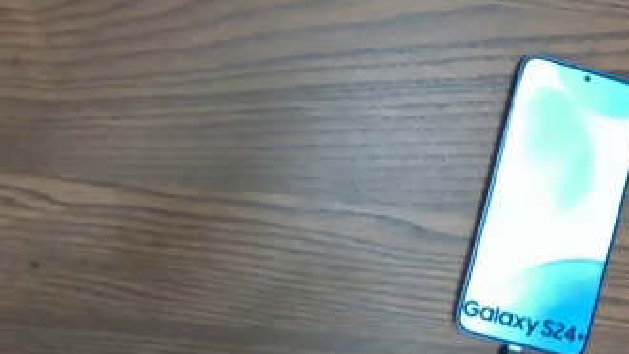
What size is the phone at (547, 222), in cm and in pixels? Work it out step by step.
True size ≈ 15.6 cm
Endpoints: (516, 346), (587, 71)
Size in the image = sqrt((587 - 516)^2 + (346 - 71)^2) = 284 px
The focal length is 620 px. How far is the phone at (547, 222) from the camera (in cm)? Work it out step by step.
Depth = focal length * true size / size in the image = 620 * 15.6 / 284 = 34.1 cm
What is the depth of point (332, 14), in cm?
34.0
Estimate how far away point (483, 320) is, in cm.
33.8
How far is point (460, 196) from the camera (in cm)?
34.4
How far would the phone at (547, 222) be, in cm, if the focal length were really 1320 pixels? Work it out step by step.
Depth = focal length * true size / size in the image = 1320 * 15.6 / 284 = 72.5 cm
